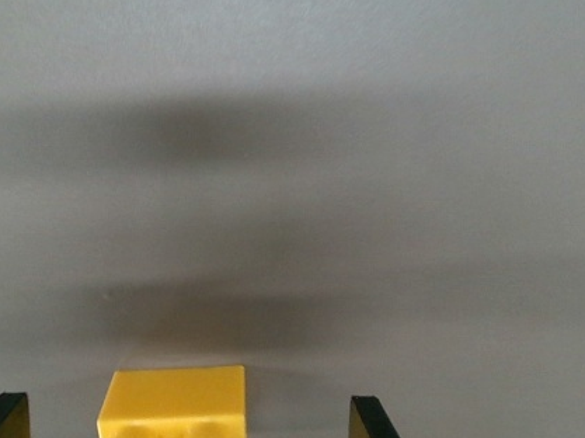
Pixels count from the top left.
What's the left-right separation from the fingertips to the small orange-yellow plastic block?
left by 0.014 m
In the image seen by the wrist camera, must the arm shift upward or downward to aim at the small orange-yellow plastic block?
down
